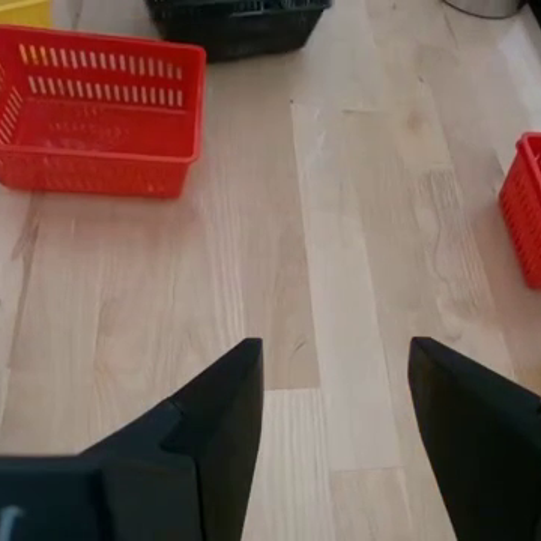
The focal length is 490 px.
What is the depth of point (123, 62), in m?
0.36
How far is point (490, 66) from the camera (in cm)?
50.0
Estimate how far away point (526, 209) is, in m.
0.36
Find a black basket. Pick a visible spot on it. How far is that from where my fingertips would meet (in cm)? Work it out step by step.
Where the fingertips would meet: pixel (335, 359), depth ≈ 10.9 cm
Black basket: pixel (242, 29), depth ≈ 40.3 cm
Forward = object depth − fingertip depth = 40.3 − 10.9 = 29.4 cm
Right of the fingertips ≈ -4.8 cm
Down from the fingertips ≈ -22.3 cm
Distance = √(forward² + right² + down²) = √(29.4² + (-4.8)² + (-22.3)²) = 37.2 cm
